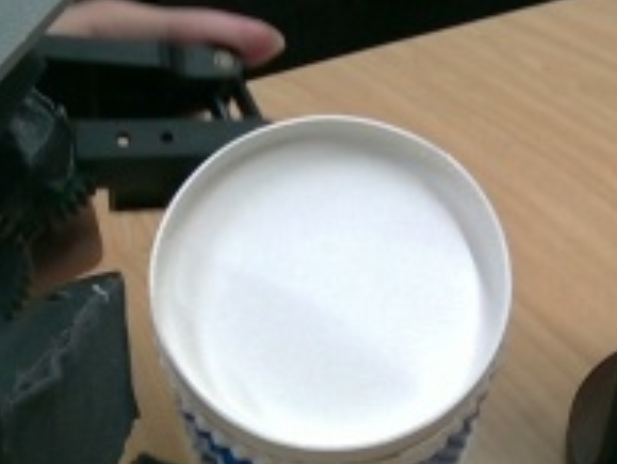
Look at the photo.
Would you say the surface at (445,49) or the surface at (273,427) is farther from the camera?
A: the surface at (273,427)
B: the surface at (445,49)
B
Would you say the surface at (353,267) or the surface at (449,46) is farther from the camera?
A: the surface at (353,267)
B: the surface at (449,46)
B
Would you say the surface at (228,270) or the surface at (68,462) is farther from the camera?
A: the surface at (228,270)
B: the surface at (68,462)
A
How much distance separates the camera from the surface at (222,267)?
A: 57.5cm
B: 26.6cm
C: 5.7cm
D: 12.3cm
D
